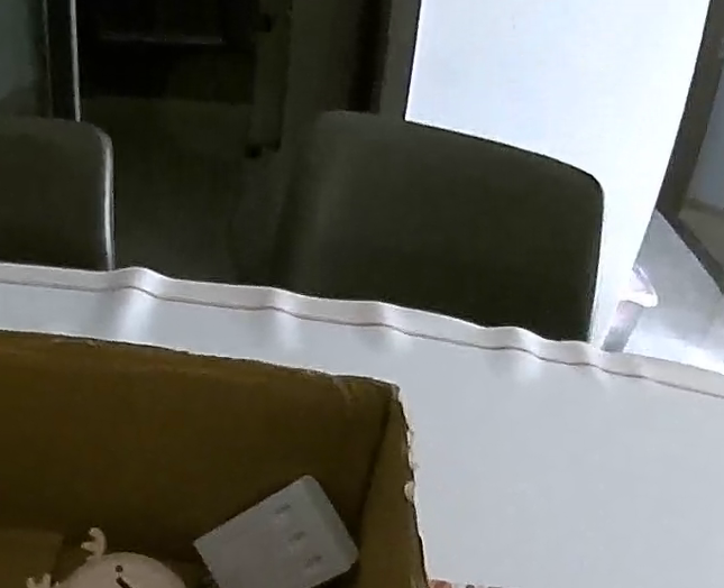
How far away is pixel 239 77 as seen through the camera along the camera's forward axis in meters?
1.66

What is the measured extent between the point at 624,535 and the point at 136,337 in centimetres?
41.2

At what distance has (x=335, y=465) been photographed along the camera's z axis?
0.31 meters

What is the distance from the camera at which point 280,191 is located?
1727 mm

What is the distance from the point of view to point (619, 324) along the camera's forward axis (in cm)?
194.7

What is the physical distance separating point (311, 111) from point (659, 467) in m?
1.28

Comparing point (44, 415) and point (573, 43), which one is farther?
point (573, 43)

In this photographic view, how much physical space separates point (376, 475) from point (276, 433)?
49 millimetres

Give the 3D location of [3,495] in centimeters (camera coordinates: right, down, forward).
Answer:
(-19.2, 10.6, 32.7)

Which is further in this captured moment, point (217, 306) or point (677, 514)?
point (217, 306)

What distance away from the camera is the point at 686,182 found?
3.51 m

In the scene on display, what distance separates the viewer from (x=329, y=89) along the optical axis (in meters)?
1.59

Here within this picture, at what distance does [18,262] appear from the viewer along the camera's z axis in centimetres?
64.4

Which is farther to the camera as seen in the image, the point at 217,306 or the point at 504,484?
the point at 217,306

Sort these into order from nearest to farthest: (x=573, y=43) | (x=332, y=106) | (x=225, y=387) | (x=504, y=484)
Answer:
1. (x=225, y=387)
2. (x=504, y=484)
3. (x=573, y=43)
4. (x=332, y=106)

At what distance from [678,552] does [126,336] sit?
0.47 m

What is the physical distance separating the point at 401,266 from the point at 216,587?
20.49 inches

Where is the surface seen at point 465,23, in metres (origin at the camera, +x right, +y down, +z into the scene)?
(0.229, -0.541, 1.305)

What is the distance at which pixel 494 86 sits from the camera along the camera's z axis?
137.7 cm

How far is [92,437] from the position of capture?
11.98 inches

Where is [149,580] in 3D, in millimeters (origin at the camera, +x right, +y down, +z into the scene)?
(-100, 138, 303)

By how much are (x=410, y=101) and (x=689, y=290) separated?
195.4cm

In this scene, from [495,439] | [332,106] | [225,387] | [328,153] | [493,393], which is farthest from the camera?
[332,106]
